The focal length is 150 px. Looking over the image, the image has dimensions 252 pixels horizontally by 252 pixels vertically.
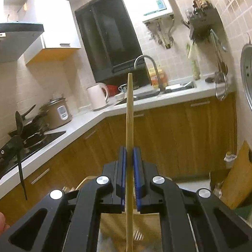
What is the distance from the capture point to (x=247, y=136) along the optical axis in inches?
26.21

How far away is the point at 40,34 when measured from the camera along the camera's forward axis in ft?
2.68

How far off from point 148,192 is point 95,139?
1.07 metres

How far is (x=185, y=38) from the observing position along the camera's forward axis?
1.23 m

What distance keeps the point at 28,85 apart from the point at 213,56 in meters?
1.75

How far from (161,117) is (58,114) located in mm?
871

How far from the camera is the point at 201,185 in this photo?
3.597ft

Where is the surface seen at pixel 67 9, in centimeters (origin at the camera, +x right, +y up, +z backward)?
(-67.9, 129.4, -119.1)

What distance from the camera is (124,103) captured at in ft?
4.20

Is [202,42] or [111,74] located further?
[111,74]

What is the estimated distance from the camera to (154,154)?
1.25 metres

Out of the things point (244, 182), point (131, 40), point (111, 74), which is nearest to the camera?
point (244, 182)

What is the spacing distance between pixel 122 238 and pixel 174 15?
171.1 centimetres

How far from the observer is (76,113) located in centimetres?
173.6

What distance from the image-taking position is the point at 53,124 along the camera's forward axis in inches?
47.68

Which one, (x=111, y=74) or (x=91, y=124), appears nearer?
(x=91, y=124)

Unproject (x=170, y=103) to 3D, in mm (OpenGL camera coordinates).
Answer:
(310, 158, -1000)
